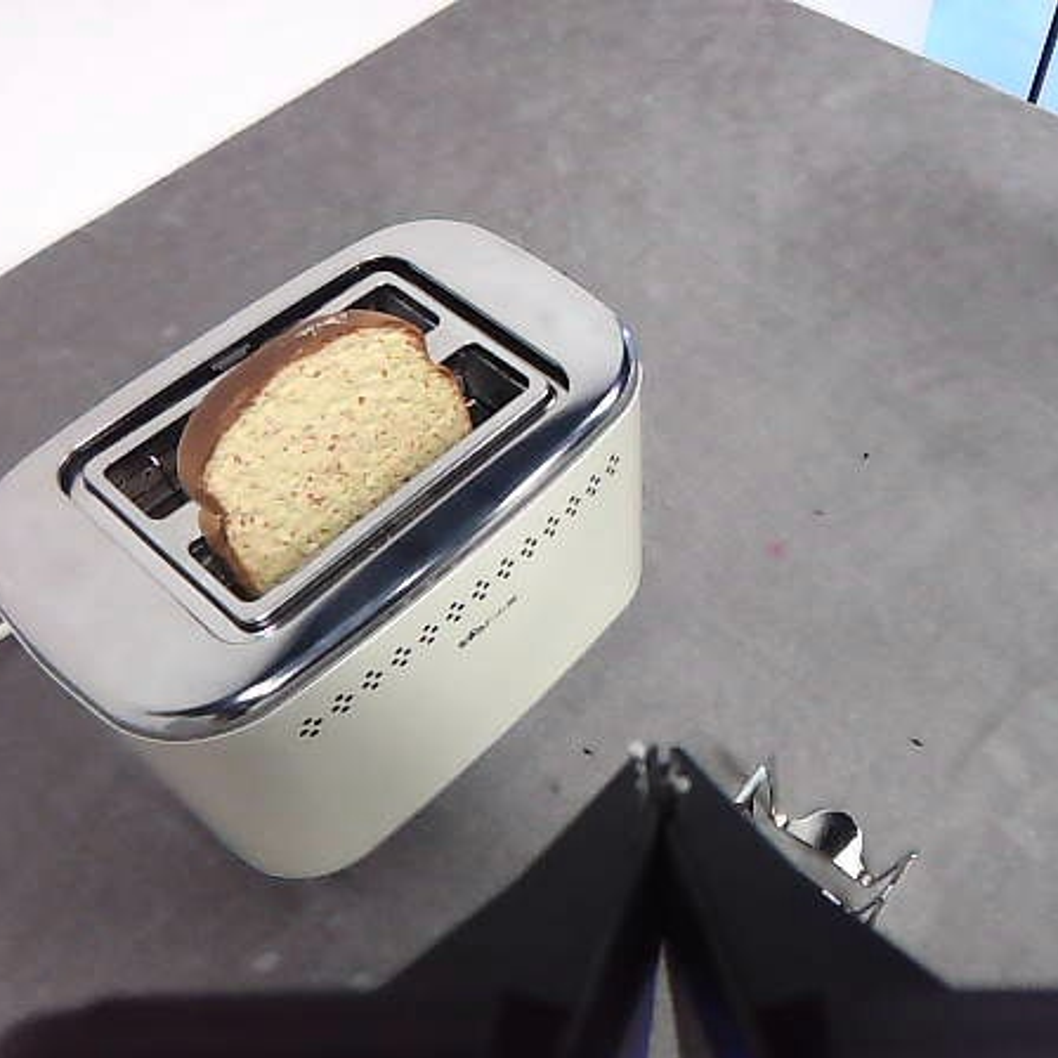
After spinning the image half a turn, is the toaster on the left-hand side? No.
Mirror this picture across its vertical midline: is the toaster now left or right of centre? Right.
